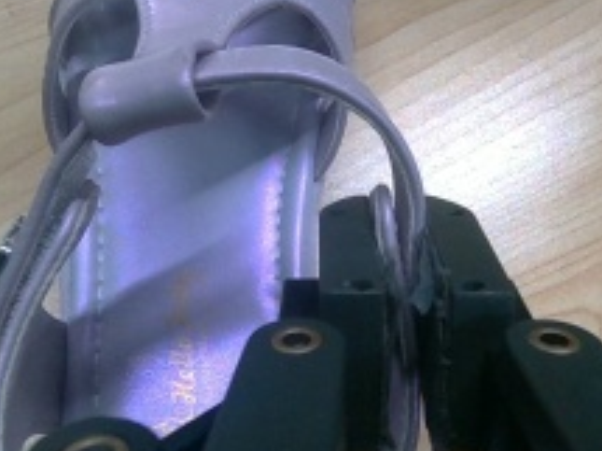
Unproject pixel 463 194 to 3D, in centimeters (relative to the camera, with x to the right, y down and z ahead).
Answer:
(4.4, -0.8, 16.1)

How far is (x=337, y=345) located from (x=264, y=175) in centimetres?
7.2

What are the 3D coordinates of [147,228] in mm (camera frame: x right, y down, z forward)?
(-32, 1, 131)

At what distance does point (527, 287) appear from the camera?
0.498ft

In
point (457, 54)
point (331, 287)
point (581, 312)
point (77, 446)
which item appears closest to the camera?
point (77, 446)

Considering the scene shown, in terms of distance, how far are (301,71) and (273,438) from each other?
4.2 cm

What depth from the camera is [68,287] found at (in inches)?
5.11

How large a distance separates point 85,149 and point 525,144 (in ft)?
0.427

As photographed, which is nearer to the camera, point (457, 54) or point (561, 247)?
point (561, 247)

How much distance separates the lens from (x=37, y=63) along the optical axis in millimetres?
165

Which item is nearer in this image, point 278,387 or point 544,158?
point 278,387

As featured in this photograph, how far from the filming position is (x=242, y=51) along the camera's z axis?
0.073m

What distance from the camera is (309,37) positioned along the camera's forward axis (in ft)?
0.409

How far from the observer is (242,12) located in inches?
4.36

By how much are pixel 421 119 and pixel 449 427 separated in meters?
0.106

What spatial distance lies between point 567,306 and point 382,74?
8.2 cm

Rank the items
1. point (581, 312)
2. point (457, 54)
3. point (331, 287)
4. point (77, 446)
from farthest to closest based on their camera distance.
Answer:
point (457, 54), point (581, 312), point (331, 287), point (77, 446)

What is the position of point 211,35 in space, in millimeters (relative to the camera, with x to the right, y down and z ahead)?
(-15, -32, 106)

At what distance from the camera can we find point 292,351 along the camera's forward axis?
0.244ft

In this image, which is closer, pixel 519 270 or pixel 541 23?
pixel 519 270

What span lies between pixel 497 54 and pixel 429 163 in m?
0.046

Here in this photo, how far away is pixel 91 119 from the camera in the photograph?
0.080 metres

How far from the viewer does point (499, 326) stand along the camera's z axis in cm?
8.0
